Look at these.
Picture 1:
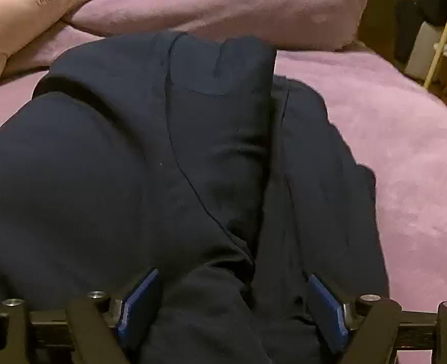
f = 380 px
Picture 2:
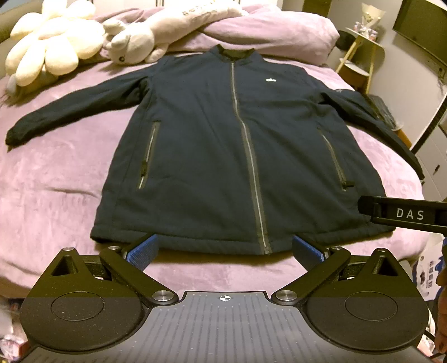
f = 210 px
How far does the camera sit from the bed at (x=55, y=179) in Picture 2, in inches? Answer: 12.6
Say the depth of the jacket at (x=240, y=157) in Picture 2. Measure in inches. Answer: 13.9
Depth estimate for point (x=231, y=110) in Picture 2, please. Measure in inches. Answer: 17.6
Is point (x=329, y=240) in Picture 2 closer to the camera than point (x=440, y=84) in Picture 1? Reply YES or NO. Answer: YES
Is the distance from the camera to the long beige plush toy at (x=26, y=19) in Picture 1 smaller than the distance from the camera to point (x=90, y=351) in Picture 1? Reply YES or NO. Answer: NO
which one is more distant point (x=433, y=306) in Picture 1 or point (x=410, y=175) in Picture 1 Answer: point (x=410, y=175) in Picture 1
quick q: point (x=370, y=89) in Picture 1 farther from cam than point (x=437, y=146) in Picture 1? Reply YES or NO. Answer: YES
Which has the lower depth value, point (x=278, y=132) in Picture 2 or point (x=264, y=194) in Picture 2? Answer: point (x=264, y=194) in Picture 2
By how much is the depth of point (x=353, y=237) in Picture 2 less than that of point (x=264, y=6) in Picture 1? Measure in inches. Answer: 12.8
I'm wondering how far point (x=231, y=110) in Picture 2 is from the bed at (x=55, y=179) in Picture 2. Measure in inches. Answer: 15.9
